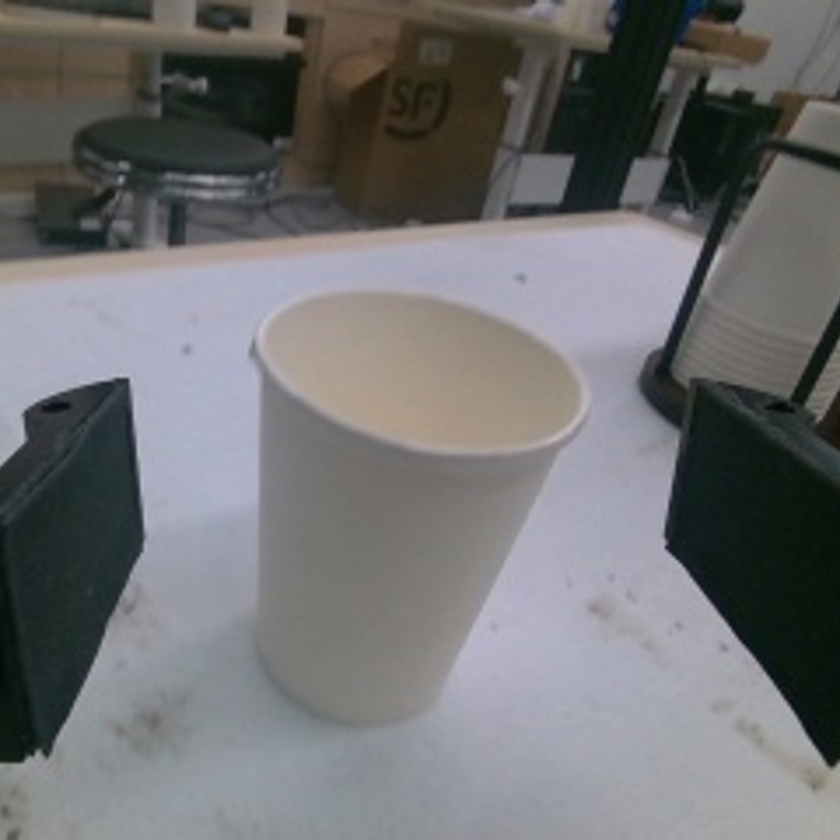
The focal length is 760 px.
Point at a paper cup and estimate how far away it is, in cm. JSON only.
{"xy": [425, 404], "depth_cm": 20.1}
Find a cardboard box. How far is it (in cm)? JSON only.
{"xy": [428, 106], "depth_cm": 258.7}
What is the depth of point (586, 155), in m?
1.48
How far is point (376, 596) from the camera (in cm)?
16.5
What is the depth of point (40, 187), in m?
2.21
